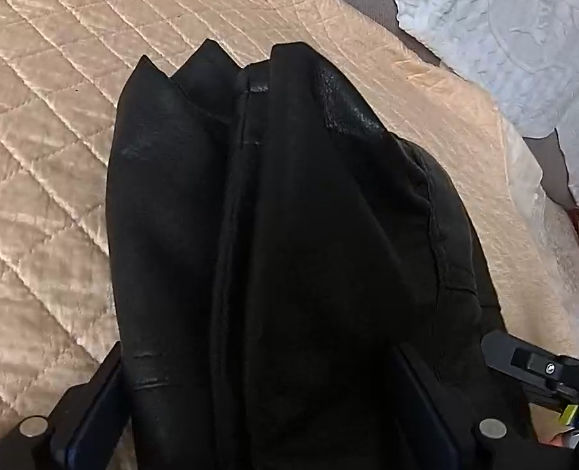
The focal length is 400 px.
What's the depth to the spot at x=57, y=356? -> 9.6 centimeters.
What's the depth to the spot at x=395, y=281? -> 11.9 centimeters.
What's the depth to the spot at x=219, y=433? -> 9.1 centimeters.
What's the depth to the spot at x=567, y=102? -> 71.7 centimeters.
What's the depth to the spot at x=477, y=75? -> 55.4 centimeters.
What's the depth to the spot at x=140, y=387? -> 9.3 centimeters.
